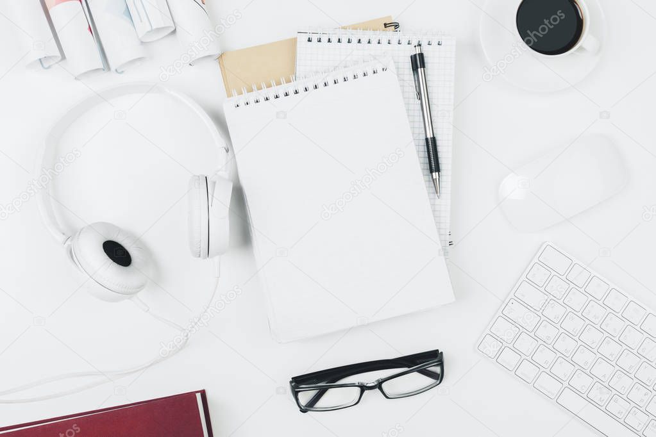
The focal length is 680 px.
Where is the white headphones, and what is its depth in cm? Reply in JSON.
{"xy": [120, 245], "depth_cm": 58.0}
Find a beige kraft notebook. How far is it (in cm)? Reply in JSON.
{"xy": [271, 61], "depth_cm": 61.5}
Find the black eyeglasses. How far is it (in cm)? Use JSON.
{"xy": [352, 392], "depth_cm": 62.6}
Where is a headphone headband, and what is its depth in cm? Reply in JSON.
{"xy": [86, 107], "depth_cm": 60.3}
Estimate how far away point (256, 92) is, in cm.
59.6
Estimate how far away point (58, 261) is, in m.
0.609
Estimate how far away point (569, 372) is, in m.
0.631
